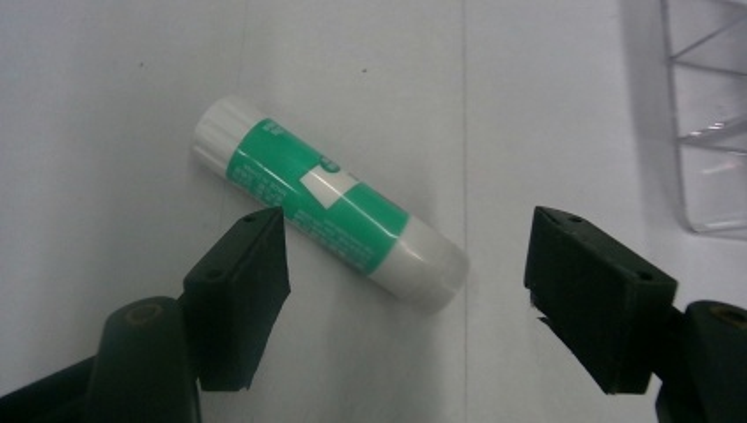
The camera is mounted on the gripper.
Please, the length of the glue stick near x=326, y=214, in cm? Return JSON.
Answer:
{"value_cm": 9.7}
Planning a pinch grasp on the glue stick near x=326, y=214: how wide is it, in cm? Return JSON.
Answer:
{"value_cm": 2.4}
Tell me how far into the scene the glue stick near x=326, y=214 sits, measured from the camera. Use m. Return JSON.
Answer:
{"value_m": 0.119}
